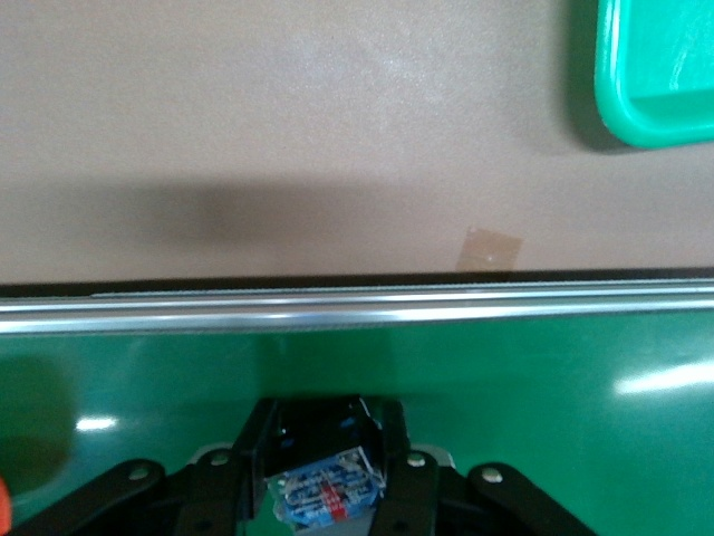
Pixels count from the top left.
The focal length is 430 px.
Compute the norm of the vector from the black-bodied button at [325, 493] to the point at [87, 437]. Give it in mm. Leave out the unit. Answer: 87
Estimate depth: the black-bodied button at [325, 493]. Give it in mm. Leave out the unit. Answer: 140
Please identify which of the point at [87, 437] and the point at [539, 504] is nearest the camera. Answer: point at [539, 504]
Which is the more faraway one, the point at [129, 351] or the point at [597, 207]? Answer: point at [597, 207]
